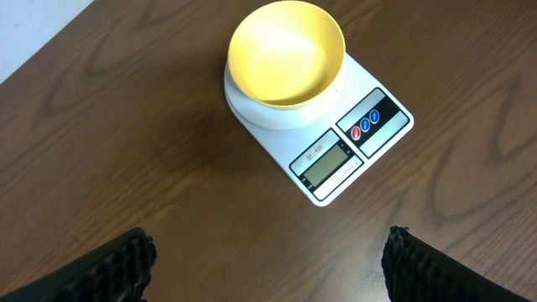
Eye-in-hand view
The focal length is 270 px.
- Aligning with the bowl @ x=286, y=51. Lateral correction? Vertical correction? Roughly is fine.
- right 0.02 metres / up 0.04 metres
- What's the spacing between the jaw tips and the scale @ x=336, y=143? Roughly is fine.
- 0.23 metres
